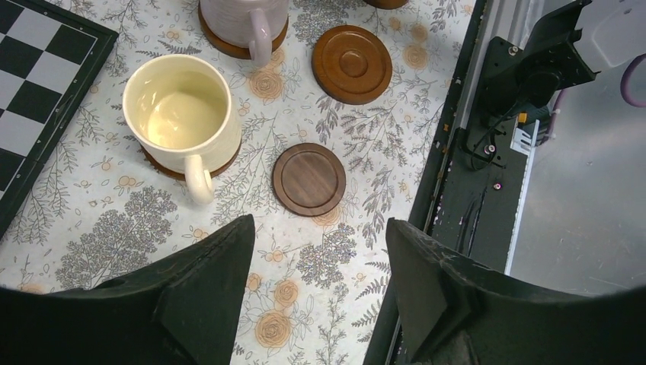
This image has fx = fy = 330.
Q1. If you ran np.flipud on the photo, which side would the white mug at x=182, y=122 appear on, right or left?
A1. Left

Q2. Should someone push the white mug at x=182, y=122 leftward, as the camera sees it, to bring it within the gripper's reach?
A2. No

